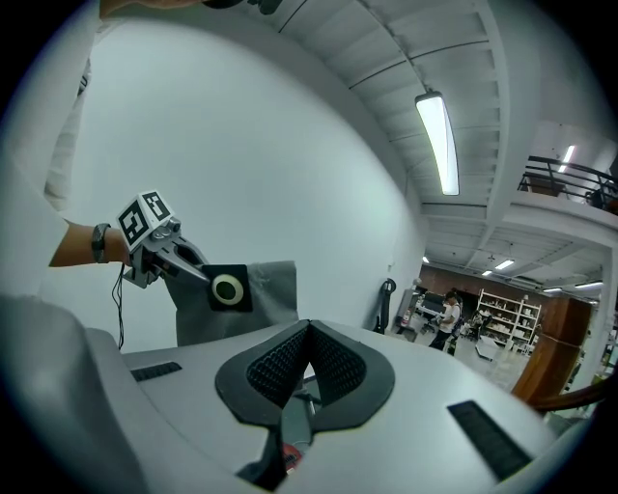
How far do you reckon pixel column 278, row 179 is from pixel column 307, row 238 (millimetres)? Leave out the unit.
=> 353
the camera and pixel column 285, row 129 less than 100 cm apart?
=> Yes.
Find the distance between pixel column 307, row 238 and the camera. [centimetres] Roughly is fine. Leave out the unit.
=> 83
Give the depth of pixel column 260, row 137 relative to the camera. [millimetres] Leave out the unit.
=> 562
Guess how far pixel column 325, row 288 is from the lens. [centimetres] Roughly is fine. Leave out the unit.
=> 100
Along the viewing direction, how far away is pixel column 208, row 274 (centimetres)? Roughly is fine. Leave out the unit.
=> 21
